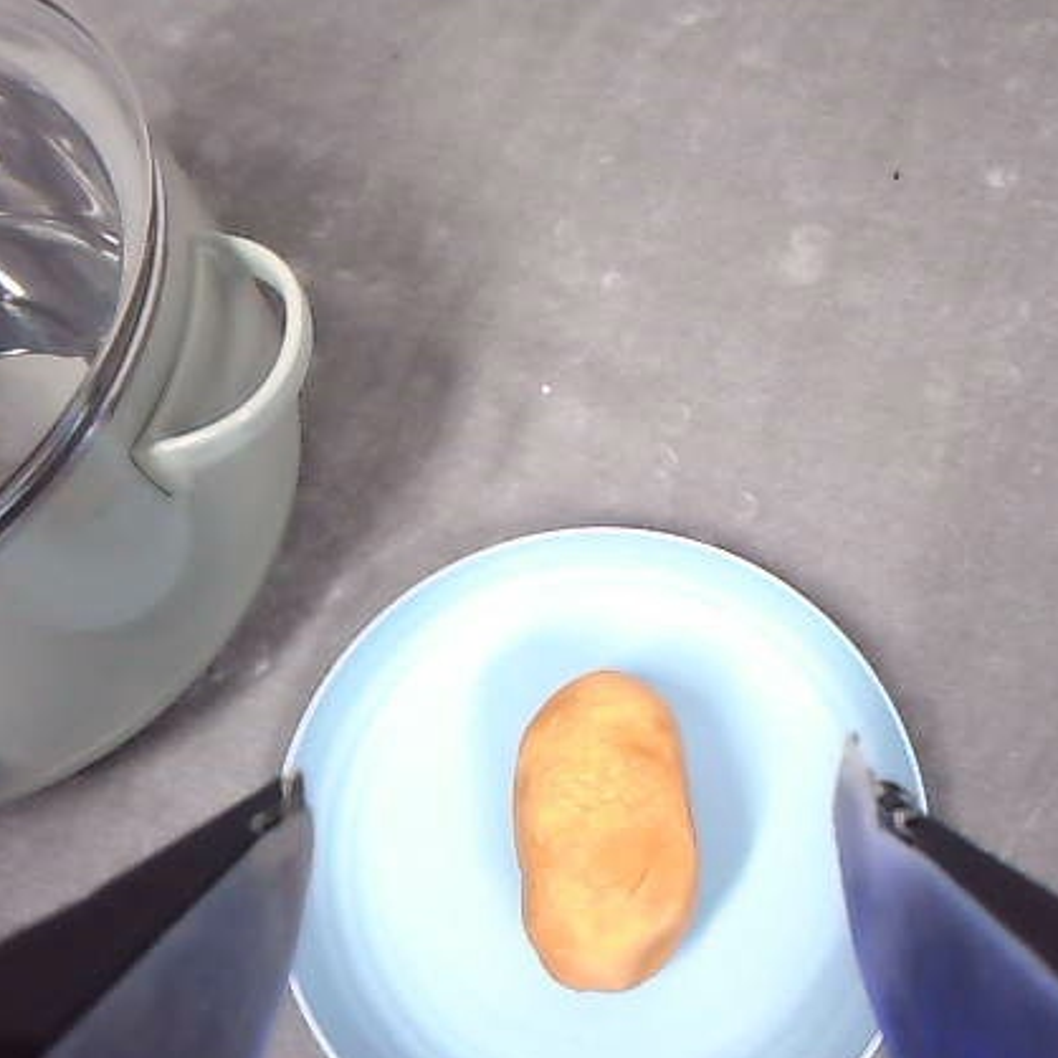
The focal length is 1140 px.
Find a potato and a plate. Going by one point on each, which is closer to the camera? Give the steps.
Potato: at (608, 831), depth ≈ 31.0 cm
Plate: at (408, 813), depth ≈ 36.8 cm
Depths: 31.0 < 36.8
Answer: potato
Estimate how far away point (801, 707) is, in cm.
37.3
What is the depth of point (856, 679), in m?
0.36
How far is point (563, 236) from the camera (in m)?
0.46
